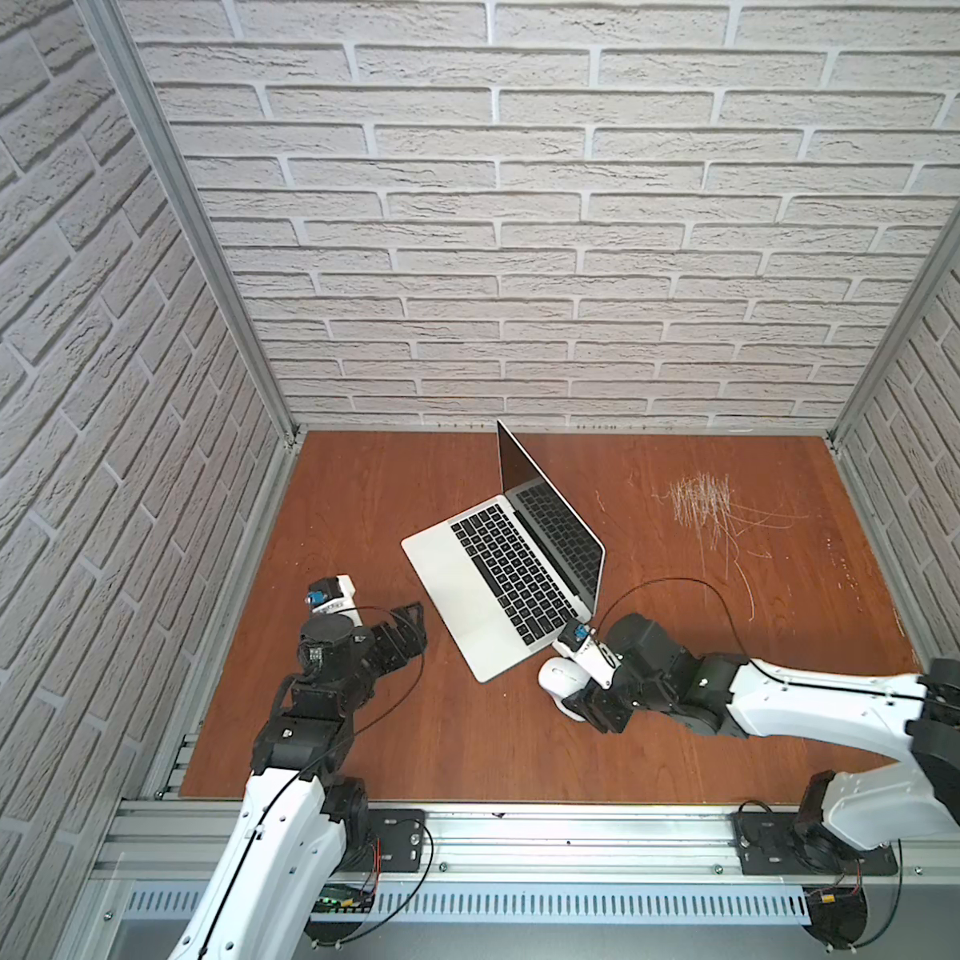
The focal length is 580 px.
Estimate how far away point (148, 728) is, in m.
0.84
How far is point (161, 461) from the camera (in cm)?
84.7
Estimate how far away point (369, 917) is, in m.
0.70
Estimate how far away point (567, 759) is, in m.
0.83
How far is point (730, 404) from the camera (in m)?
1.22
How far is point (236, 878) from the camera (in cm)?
47.8
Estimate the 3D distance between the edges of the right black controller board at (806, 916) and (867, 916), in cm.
7.4
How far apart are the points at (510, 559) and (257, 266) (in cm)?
66.0
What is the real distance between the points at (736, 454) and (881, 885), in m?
0.74
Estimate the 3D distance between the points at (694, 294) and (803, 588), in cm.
54.9
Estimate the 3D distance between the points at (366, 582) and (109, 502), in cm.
39.5
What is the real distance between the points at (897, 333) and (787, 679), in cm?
78.3
